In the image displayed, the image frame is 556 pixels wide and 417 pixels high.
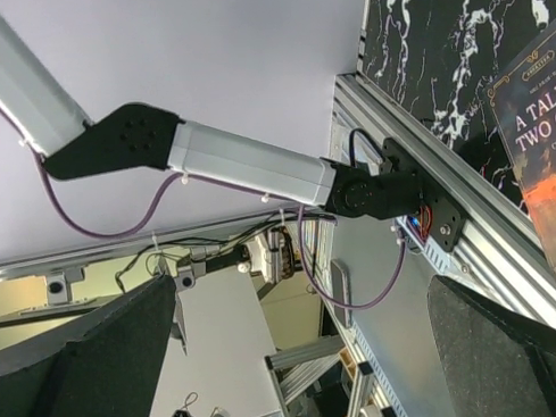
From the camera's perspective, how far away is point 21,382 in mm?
71

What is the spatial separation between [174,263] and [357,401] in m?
0.53

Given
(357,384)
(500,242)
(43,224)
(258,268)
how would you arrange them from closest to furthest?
1. (500,242)
2. (43,224)
3. (357,384)
4. (258,268)

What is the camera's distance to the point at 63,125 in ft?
1.45

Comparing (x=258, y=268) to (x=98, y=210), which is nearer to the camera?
(x=98, y=210)

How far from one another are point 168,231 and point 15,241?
0.27 metres

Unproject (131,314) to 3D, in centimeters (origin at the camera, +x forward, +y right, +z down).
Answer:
(11.4, -3.7, 2.7)

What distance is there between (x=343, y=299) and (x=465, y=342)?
87.5 centimetres

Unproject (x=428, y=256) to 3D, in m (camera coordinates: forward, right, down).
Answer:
(0.623, 0.215, 0.068)

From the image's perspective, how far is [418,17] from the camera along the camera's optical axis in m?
0.55

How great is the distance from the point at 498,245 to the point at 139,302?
1.505 feet

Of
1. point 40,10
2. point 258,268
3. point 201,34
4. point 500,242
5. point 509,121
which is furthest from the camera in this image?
point 258,268

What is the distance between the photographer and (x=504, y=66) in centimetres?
43.0

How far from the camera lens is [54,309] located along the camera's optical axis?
0.81m

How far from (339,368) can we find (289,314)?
2.341ft

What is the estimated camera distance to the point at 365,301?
879 millimetres

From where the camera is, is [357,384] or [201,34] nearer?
[201,34]

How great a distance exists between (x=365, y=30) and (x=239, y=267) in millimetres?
1088

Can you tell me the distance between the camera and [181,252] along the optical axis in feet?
3.44

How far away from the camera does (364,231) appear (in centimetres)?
82.7

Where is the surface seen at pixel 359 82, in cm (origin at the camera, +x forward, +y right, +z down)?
(77.8, 14.4, -22.1)

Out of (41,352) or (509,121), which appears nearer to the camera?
(41,352)

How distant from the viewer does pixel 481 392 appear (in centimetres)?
9.8
